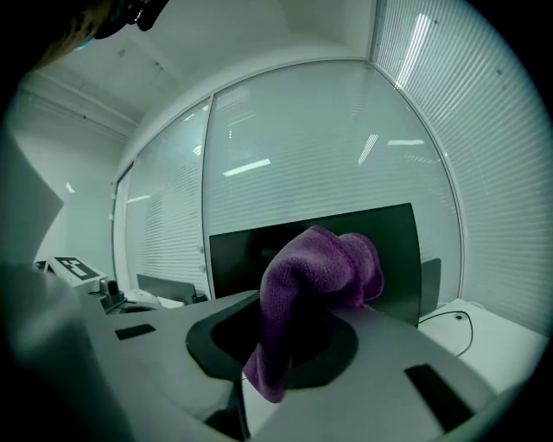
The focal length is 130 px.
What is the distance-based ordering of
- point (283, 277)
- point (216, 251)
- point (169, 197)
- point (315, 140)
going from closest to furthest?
point (283, 277)
point (216, 251)
point (315, 140)
point (169, 197)

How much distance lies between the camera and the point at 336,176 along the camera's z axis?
1.595 ft

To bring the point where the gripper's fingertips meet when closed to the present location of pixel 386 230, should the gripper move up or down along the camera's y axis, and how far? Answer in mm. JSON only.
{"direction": "up", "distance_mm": 31}

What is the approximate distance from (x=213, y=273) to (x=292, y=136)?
657 mm

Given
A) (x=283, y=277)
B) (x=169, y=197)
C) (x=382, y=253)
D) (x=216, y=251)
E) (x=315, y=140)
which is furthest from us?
(x=169, y=197)

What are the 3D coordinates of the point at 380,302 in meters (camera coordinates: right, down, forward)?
(0.269, 0.209, 0.255)

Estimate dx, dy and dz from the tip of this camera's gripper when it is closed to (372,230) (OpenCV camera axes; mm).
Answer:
(249, -31, 181)

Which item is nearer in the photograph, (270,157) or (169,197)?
(270,157)

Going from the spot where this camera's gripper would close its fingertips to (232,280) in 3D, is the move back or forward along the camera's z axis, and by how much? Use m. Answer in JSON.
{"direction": "forward", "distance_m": 0.264}

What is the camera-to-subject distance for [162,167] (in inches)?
32.21

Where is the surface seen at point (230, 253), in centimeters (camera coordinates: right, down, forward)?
(-14.3, 9.6, 38.4)

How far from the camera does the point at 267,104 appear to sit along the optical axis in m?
0.615

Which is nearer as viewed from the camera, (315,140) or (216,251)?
(216,251)

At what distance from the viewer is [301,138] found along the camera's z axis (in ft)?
1.771

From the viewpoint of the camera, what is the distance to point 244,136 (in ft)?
2.031

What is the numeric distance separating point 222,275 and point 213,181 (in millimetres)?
484

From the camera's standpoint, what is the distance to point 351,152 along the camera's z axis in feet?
1.572

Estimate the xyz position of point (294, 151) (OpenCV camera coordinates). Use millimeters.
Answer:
(78, -317, 541)

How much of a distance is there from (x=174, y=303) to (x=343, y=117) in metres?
1.305

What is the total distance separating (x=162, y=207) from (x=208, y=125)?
0.649 metres

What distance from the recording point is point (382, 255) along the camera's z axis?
27.3 cm

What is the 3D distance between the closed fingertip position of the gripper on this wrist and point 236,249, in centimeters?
29.9

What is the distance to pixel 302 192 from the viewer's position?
513mm

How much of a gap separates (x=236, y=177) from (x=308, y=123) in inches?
17.40

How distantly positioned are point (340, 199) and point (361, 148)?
0.268 metres

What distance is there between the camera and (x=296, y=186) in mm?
521

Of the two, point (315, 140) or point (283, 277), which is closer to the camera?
point (283, 277)
